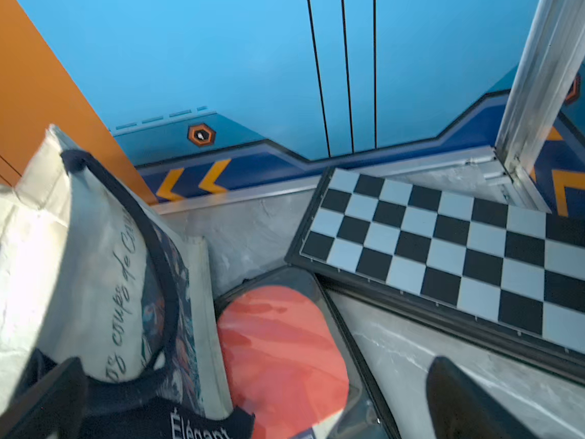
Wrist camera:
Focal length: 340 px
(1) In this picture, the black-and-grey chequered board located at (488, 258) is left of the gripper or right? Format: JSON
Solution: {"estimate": "right"}
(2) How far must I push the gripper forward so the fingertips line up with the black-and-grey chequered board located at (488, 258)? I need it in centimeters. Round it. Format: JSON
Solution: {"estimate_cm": 25}
